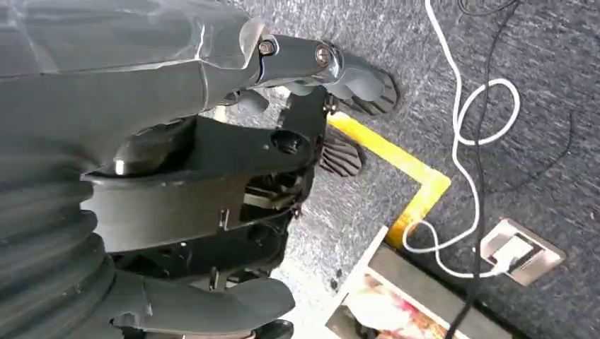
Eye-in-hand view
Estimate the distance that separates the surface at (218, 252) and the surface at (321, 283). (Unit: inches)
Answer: 28.7
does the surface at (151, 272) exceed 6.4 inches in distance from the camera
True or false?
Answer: True.
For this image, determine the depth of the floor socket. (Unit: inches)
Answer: 24.8
